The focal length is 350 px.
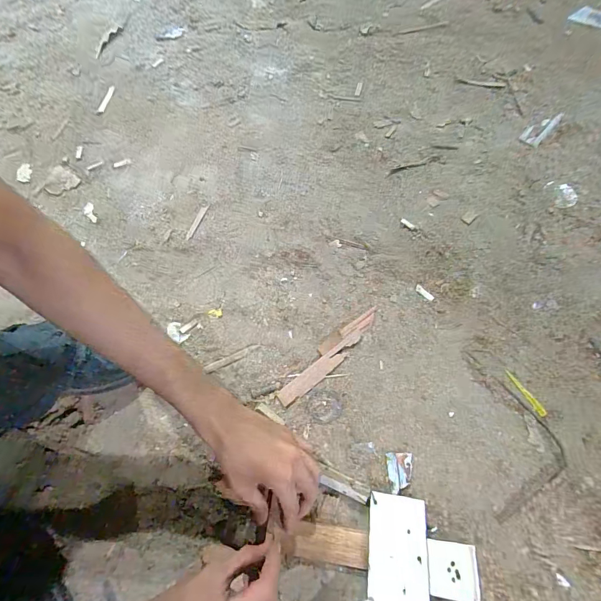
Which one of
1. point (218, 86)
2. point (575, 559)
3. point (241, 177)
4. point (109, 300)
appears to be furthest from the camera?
point (218, 86)

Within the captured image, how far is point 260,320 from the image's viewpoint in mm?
523

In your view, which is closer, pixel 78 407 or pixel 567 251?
pixel 78 407

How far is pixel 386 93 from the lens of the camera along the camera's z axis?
0.72 metres

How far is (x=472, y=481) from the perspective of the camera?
423mm

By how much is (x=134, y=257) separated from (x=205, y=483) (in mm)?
360

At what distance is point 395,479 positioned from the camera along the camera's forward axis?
1.400 feet

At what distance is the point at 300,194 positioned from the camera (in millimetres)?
609

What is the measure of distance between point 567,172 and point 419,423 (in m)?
0.50

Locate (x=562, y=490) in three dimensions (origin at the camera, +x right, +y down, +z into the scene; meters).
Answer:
(0.307, 0.223, 0.416)

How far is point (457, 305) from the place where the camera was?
52.0 centimetres

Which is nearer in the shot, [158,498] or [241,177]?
[158,498]

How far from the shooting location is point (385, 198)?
591mm

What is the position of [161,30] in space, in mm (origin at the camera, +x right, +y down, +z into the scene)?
(-336, -652, 856)

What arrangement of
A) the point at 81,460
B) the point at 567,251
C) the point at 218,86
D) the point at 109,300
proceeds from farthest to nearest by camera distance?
the point at 218,86 > the point at 567,251 > the point at 81,460 > the point at 109,300

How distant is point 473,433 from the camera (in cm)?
44.4

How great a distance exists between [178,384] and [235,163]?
17.93 inches

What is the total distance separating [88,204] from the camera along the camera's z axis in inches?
24.50

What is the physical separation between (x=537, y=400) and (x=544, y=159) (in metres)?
0.43

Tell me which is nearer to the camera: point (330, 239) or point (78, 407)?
point (78, 407)

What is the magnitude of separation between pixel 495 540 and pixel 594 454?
16.4 cm

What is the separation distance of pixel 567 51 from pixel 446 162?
419mm

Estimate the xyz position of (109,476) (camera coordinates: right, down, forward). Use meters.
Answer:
(-0.242, 0.222, 0.448)
